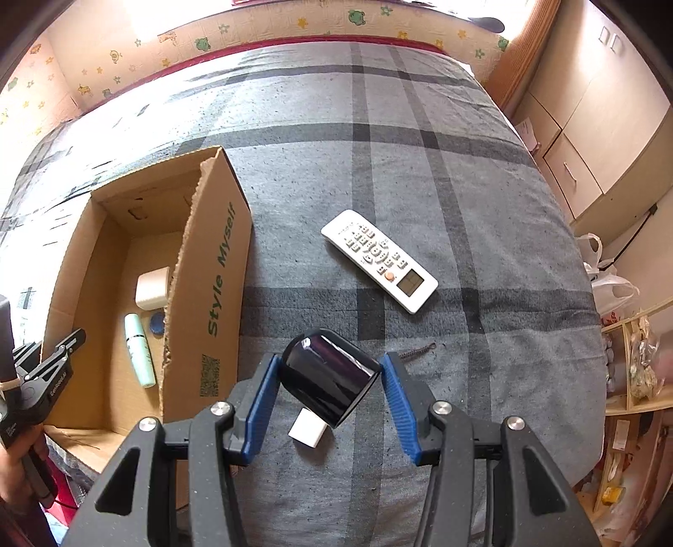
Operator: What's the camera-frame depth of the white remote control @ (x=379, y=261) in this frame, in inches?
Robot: About 10.3 inches from the camera.
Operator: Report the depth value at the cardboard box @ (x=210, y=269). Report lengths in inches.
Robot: It's 7.5 inches away.
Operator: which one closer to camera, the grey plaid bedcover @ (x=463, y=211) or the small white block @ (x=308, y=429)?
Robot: I'd say the small white block.
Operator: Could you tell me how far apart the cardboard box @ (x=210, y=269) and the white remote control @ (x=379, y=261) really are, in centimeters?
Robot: About 16.2 centimeters, straight-line.
